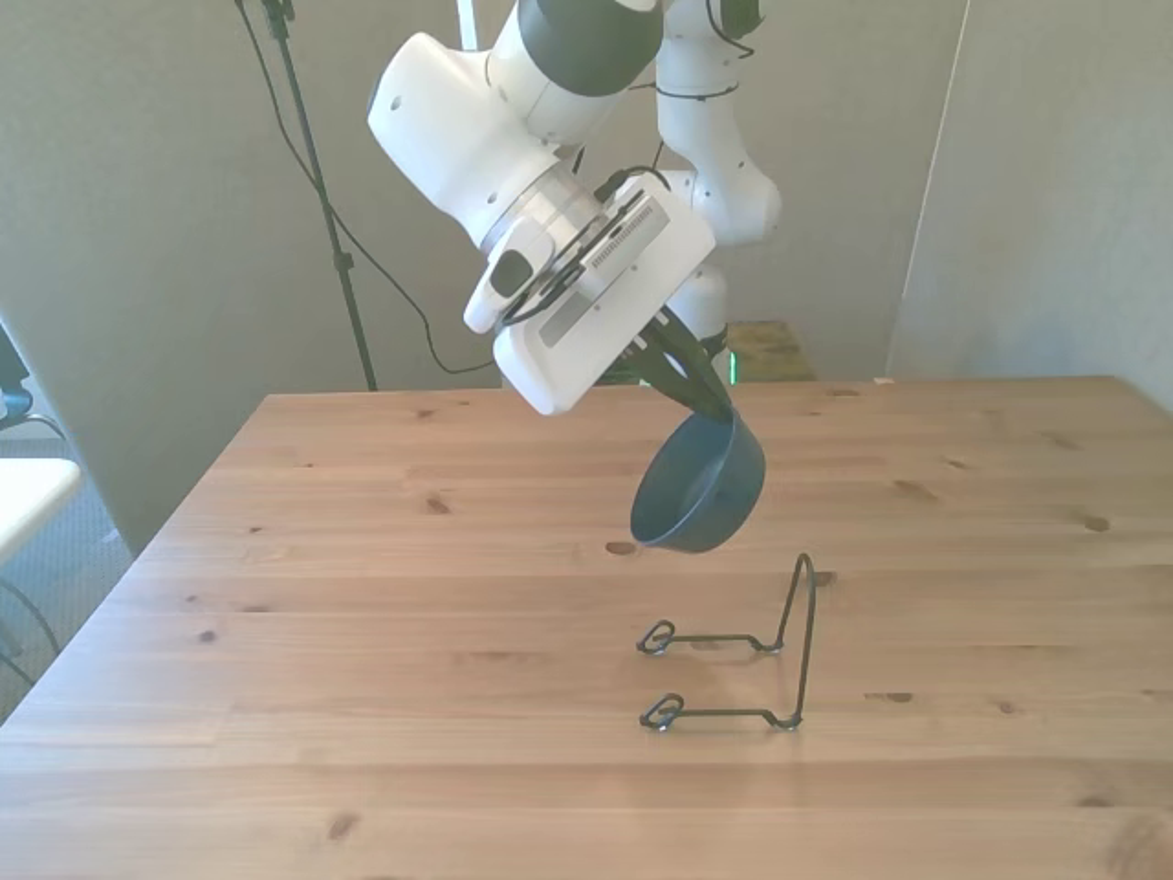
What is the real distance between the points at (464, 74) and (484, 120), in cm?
3.7
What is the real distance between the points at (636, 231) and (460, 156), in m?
0.140
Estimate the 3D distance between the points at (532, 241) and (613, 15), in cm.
14.7
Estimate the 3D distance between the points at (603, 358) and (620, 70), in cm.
19.0
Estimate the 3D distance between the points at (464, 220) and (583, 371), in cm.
13.6
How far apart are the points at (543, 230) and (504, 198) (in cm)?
3.3
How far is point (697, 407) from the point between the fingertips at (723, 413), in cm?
2.1
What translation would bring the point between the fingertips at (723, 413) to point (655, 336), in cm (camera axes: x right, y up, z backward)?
-5.6, 5.7, 2.4
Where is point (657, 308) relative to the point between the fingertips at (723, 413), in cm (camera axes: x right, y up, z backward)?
-5.4, 7.8, 2.0
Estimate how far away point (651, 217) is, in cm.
54.6
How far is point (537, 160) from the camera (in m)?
0.493
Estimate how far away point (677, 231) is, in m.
0.549
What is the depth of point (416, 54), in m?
0.476
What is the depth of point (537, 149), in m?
0.502
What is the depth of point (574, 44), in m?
0.458
